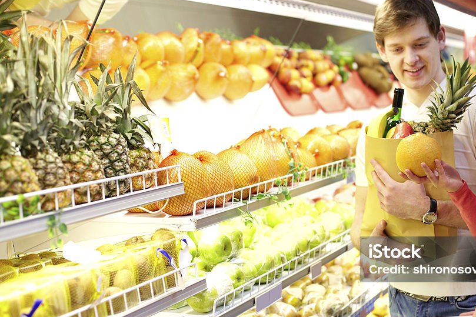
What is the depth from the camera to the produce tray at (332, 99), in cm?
428.1
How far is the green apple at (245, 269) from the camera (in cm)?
236.1
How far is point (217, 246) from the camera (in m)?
2.381
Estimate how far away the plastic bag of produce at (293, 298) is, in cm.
325.0
